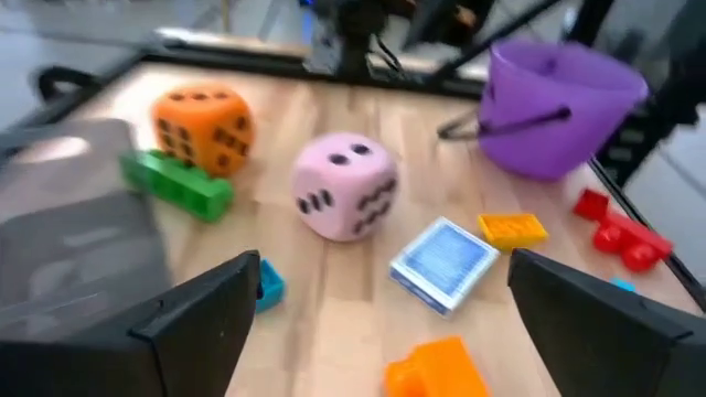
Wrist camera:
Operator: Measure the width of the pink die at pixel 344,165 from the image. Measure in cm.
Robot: around 10 cm
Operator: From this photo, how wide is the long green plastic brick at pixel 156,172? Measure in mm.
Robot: around 41 mm
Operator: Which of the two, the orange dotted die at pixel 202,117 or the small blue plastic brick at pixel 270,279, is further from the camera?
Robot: the orange dotted die
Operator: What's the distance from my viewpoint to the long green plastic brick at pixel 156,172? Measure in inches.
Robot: around 14 in
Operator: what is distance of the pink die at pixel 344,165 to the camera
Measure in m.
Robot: around 0.32 m
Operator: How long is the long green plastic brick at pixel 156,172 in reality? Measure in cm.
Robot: around 12 cm
